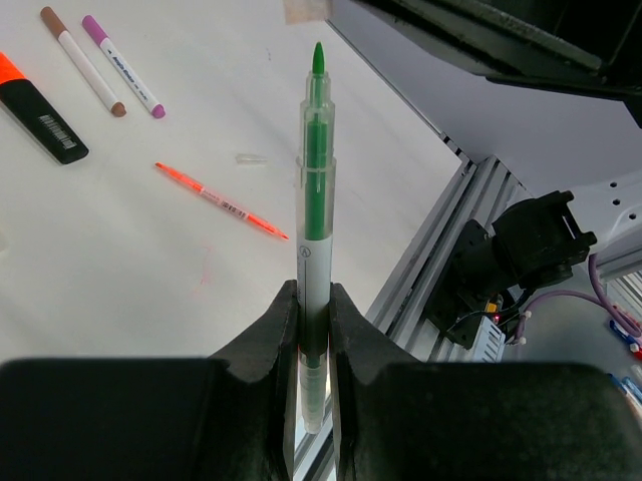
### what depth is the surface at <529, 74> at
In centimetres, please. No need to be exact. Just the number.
10

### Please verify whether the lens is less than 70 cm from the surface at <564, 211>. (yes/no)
Yes

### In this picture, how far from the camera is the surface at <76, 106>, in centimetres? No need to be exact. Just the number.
34

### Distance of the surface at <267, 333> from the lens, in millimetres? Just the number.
95

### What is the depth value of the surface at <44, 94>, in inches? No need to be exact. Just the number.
13

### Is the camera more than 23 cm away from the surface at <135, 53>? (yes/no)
Yes

